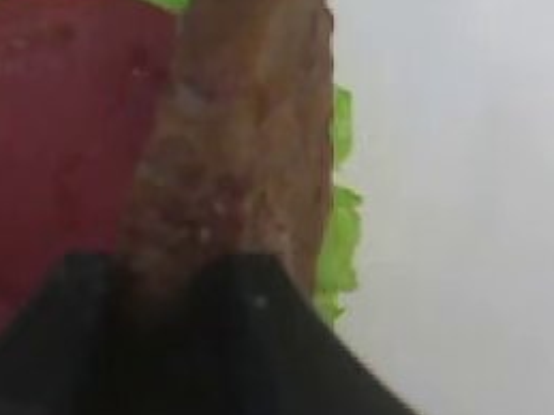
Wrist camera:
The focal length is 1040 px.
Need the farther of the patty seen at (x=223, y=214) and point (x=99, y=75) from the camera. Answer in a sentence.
The farther one is point (x=99, y=75).

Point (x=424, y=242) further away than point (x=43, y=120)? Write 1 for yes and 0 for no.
1

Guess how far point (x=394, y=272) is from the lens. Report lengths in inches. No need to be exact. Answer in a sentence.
It's about 10 inches away.

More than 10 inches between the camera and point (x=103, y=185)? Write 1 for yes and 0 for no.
0

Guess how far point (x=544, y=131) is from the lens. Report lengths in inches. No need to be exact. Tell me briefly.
10 inches.

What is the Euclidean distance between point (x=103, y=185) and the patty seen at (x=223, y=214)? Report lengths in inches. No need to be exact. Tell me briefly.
Best guess: 4 inches.

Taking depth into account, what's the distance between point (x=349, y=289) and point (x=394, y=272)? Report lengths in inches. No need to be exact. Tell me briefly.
Approximately 1 inch.

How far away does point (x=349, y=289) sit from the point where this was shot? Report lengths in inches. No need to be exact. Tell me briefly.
9 inches, roughly.

